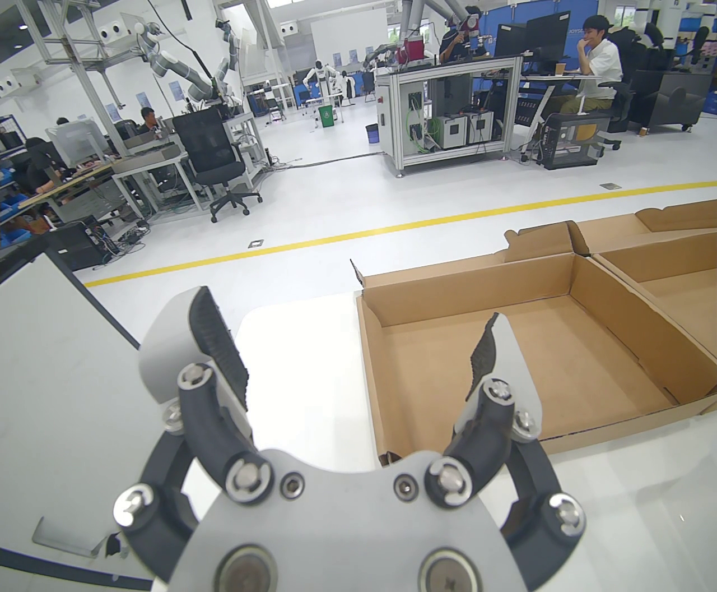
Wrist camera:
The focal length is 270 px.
Question: Let me know the depth of the surface at column 518, row 286. In meters, please. Answer in JSON.
Answer: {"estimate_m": 0.38}

Question: Is the distance from the camera to the surface at column 600, row 370 smaller than the distance from the camera to the surface at column 289, row 58? Answer in JSON.
Answer: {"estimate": true}

Question: Tell me by how much the surface at column 293, row 134 is farther from the camera than the surface at column 129, row 259. In meters, please. Answer in JSON.
Answer: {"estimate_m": 2.75}

Question: Estimate depth: the surface at column 257, row 190. In meters, please. Answer in JSON.
Answer: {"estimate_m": 3.44}

Question: 0.11 m: is the surface at column 634, row 381 farther than that from the camera? Answer in JSON.
Answer: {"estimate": true}

Question: Please estimate how far the surface at column 129, row 259 lies from the surface at column 600, row 370. In meters, please. Answer in JSON.
Answer: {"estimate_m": 3.44}

